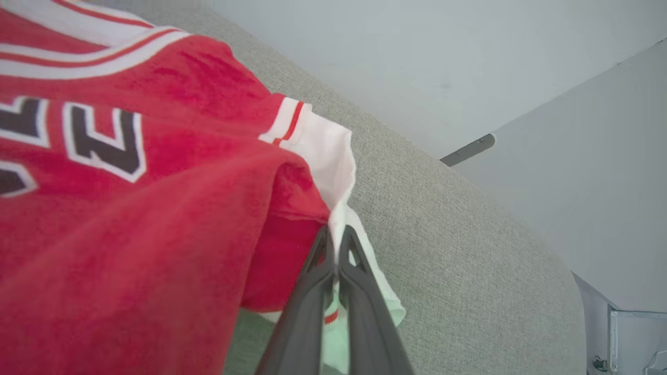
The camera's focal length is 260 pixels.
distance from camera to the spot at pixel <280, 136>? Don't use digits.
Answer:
Fifteen centimetres.
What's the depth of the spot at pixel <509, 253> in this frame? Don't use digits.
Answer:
Twenty-three centimetres.
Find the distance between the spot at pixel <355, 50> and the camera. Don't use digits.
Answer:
Thirty-three centimetres.
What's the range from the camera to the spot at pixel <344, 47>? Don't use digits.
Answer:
Thirty-three centimetres.
